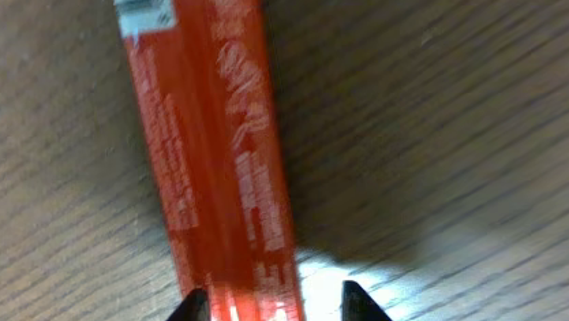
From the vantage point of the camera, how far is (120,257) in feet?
0.37

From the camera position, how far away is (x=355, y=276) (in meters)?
0.11

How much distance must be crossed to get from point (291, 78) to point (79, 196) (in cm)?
6.0

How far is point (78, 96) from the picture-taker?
10.3 centimetres

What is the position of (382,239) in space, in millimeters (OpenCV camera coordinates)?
(23, 19, 107)

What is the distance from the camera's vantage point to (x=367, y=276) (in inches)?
4.31

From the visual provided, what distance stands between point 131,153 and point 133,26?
0.03 m

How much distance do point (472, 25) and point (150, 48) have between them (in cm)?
6.7

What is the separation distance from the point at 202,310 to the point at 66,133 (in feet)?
0.18

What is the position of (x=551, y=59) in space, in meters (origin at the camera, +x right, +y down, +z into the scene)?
(0.056, -0.021, 0.095)

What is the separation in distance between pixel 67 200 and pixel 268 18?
0.220 feet

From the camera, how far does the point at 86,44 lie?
10.0 cm

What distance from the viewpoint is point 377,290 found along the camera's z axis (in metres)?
0.11

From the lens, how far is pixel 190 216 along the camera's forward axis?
0.10 metres

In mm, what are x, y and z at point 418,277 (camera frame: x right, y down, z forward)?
(32, 29, 109)

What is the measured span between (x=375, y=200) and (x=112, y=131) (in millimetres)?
65

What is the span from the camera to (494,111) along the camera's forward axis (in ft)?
0.32

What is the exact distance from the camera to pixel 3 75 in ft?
0.34
